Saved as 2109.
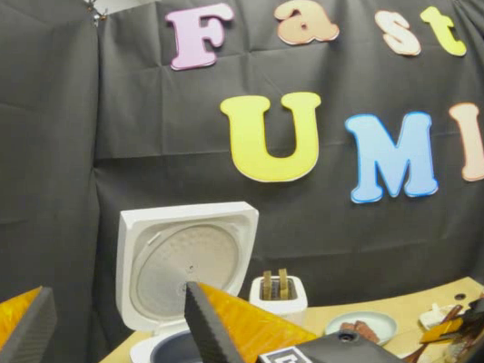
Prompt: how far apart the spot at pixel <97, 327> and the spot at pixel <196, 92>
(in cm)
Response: 117.9

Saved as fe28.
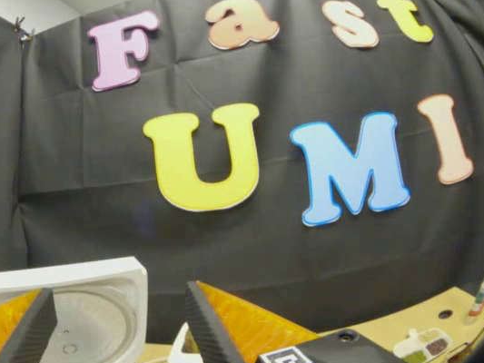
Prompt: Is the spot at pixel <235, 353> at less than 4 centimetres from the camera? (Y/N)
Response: N

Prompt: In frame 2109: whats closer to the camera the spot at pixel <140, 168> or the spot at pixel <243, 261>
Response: spot at pixel <243, 261>

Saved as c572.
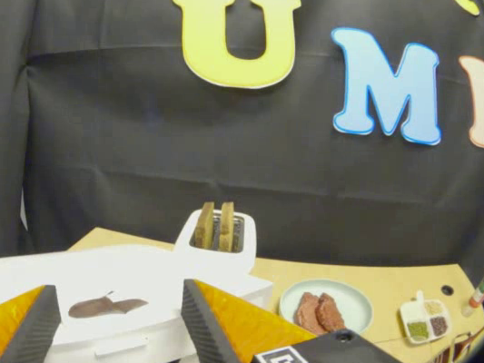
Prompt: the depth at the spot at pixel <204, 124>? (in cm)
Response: 72.3

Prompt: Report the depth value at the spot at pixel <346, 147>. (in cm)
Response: 70.8

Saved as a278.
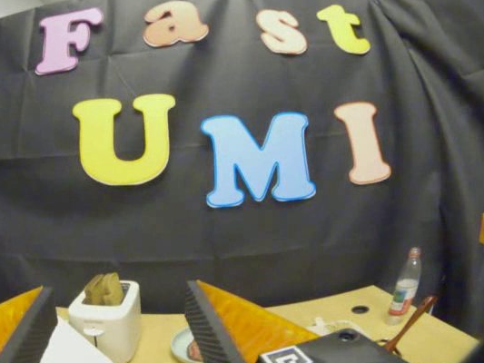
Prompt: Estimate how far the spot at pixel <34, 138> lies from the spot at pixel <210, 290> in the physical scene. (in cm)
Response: 97.3

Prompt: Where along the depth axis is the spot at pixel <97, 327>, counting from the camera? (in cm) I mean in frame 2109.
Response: 100.3

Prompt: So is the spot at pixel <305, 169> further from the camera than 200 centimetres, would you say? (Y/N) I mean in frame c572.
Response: N

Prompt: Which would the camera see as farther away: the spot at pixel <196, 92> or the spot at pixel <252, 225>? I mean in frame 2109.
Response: spot at pixel <196, 92>

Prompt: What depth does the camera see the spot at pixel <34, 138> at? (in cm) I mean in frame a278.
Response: 79.3

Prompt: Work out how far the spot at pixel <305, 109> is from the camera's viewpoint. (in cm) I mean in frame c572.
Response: 69.9

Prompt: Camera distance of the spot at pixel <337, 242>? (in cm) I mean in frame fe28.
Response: 78.7

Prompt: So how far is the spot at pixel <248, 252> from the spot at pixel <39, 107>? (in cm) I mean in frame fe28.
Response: 97.2

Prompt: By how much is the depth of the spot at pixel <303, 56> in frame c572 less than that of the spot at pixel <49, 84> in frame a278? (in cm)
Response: 15.9

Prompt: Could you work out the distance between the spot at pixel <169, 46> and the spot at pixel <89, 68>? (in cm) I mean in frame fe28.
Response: 32.2

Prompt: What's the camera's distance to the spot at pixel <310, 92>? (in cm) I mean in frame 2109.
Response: 96.3

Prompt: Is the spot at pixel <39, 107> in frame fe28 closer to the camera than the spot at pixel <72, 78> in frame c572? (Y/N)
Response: N

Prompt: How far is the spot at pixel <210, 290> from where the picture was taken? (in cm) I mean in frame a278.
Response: 14.2

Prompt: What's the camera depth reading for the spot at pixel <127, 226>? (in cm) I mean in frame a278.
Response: 82.2

